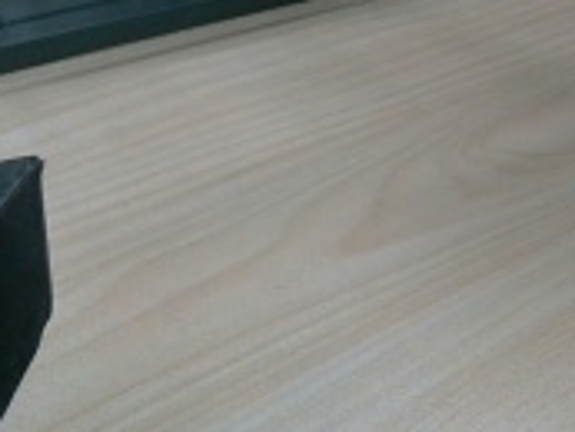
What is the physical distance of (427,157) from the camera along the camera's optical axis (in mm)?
280

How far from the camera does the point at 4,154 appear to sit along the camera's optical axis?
10.26 inches

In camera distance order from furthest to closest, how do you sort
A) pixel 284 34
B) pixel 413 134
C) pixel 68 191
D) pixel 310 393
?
pixel 284 34 > pixel 413 134 > pixel 68 191 > pixel 310 393

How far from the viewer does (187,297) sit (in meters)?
0.215

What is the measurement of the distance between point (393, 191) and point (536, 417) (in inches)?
3.76

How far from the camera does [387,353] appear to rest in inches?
8.05

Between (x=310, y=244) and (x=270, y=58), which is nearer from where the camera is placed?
(x=310, y=244)

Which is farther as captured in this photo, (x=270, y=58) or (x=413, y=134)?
(x=270, y=58)

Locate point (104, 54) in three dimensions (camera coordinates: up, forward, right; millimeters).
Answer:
(75, 326, -85)

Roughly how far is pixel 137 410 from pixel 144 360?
0.051 feet

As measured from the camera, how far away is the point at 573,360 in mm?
208

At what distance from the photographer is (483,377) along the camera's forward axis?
20.1 centimetres

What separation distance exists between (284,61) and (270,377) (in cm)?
17.9

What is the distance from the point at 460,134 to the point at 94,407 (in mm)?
181

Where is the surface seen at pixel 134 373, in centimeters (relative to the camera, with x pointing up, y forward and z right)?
(-4.1, 19.2, -4.0)

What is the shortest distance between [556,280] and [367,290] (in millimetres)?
61

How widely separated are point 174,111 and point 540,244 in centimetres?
14.8

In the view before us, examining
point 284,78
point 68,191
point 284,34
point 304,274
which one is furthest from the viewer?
point 284,34

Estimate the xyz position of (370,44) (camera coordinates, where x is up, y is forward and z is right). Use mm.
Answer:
(85, 351, 41)

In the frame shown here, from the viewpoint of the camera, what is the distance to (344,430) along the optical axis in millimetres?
185

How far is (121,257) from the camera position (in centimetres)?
22.5

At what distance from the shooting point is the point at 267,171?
0.266 metres

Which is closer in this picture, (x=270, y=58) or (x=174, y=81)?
(x=174, y=81)
